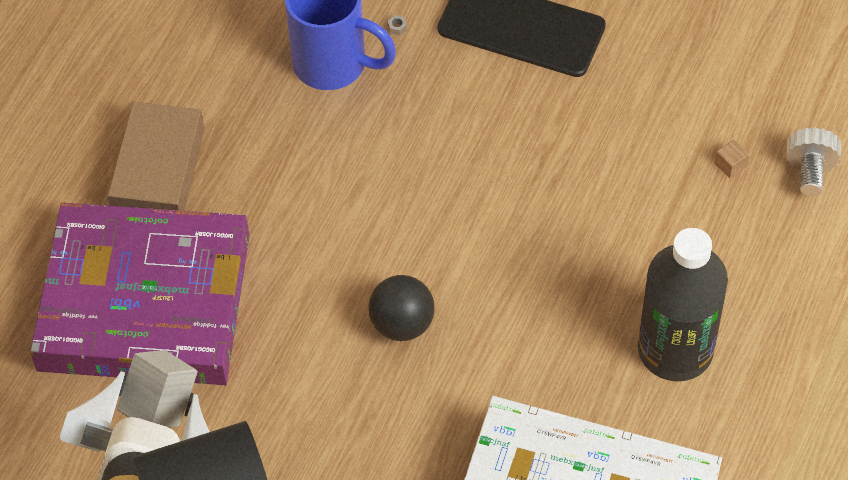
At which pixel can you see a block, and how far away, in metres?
[157, 388], 1.707 metres

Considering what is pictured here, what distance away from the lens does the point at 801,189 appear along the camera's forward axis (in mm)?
1984

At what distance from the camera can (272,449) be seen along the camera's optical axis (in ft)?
6.191

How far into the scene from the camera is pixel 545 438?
1827 mm

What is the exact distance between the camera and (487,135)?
204.8cm

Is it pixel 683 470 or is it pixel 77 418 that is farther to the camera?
pixel 683 470

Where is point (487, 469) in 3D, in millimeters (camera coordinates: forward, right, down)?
(1814, 51, 185)

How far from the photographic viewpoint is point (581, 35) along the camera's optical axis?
2.094 meters

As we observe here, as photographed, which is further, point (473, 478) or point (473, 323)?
point (473, 323)

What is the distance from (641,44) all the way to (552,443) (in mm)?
453

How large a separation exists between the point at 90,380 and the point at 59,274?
96 mm

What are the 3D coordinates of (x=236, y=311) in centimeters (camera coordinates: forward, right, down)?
(194.7, -16.2, 6.2)

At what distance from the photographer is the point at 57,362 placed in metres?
1.910

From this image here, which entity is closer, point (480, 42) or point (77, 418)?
point (77, 418)

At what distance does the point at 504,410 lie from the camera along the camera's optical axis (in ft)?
6.041

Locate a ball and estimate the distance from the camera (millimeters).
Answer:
(401, 308), 1894 millimeters

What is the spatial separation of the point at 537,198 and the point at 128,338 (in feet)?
1.271

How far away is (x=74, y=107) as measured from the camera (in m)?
2.072

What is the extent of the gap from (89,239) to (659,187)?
0.508 meters
